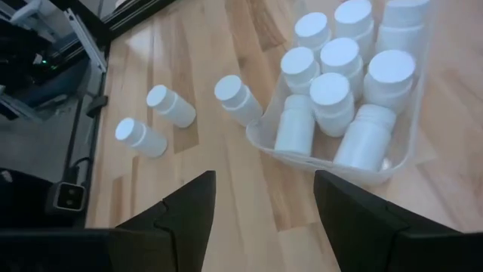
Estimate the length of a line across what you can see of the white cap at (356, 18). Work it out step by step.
Actual span ≈ 3.6 cm
Endpoints: (335, 18), (372, 18)
Span in pixels = 372 - 335 = 37 px
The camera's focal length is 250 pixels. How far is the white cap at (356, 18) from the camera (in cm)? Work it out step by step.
Distance = focal length × actual span / span in pixels = 250 × 3.6 / 37 = 24.3 cm
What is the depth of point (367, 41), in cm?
26.0
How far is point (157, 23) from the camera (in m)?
0.569
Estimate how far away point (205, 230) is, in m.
0.088
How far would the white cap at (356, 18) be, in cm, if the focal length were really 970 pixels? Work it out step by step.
Distance = focal length × actual span / span in pixels = 970 × 3.6 / 37 = 94.4 cm
